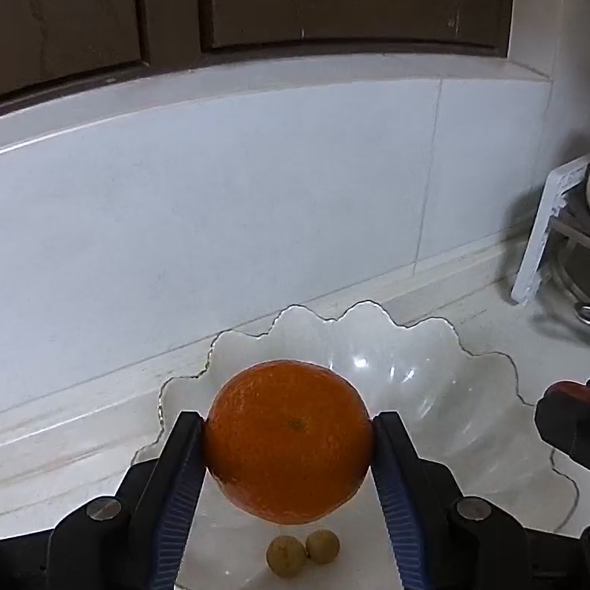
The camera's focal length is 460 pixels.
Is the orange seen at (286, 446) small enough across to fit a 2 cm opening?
no
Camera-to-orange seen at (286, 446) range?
10.1 cm
